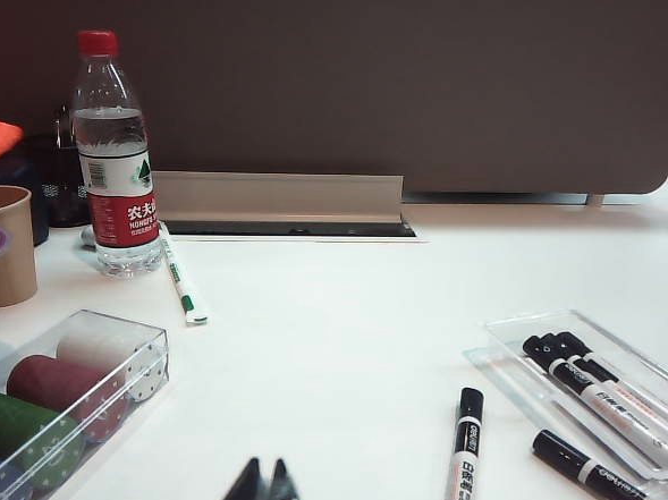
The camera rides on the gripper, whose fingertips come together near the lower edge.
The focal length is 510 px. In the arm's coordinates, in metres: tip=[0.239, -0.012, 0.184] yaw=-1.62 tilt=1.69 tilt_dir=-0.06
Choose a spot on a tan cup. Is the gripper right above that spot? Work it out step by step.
Tan cup: pixel (6, 210)
Going straight down, the gripper lands: below the image
Offset right in the image ≈ -0.258 m
Offset up in the image ≈ 0.362 m
Image right, in the arm's axes = (cos(yaw), sin(yaw)) = (cos(-1.62), sin(-1.62)) = (-0.049, -0.999)
Image up, in the arm's axes = (-sin(yaw), cos(yaw)) = (0.999, -0.049)
Move = offset right × image right + offset up × image up = -0.258 × (-0.049, -0.999) + 0.362 × (0.999, -0.049) = (0.374, 0.240) m
New position = tip + move = (0.239, -0.012) + (0.374, 0.240) = (0.613, 0.228) m
Length of the move = √(0.374² + 0.240²) = 0.444 m
Lined up (within 0.02 m)? 0.444 ≥ 0.02, so no
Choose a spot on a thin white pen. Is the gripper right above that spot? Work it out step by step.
Thin white pen: pixel (195, 314)
Going straight down, the gripper lands: below the image
Offset right in the image ≈ -0.098 m
Offset up in the image ≈ 0.340 m
Image right, in the arm's axes = (cos(yaw), sin(yaw)) = (cos(-1.62), sin(-1.62)) = (-0.049, -0.999)
Image up, in the arm's axes = (-sin(yaw), cos(yaw)) = (0.999, -0.049)
Move = offset right × image right + offset up × image up = -0.098 × (-0.049, -0.999) + 0.340 × (0.999, -0.049) = (0.344, 0.081) m
New position = tip + move = (0.239, -0.012) + (0.344, 0.081) = (0.583, 0.069) m
Length of the move = √(0.344² + 0.081²) = 0.353 m
Lined up (within 0.02 m)? 0.353 ≥ 0.02, so no
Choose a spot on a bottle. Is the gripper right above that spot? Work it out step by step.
Bottle: pixel (109, 129)
Going straight down, the gripper lands: below the image
Offset right in the image ≈ -0.177 m
Offset up in the image ≈ 0.410 m
Image right, in the arm's axes = (cos(yaw), sin(yaw)) = (cos(-1.62), sin(-1.62)) = (-0.049, -0.999)
Image up, in the arm's axes = (-sin(yaw), cos(yaw)) = (0.999, -0.049)
Move = offset right × image right + offset up × image up = -0.177 × (-0.049, -0.999) + 0.410 × (0.999, -0.049) = (0.418, 0.157) m
New position = tip + move = (0.239, -0.012) + (0.418, 0.157) = (0.657, 0.145) m
Length of the move = √(0.418² + 0.157²) = 0.447 m
Lined up (within 0.02 m)? 0.447 ≥ 0.02, so no
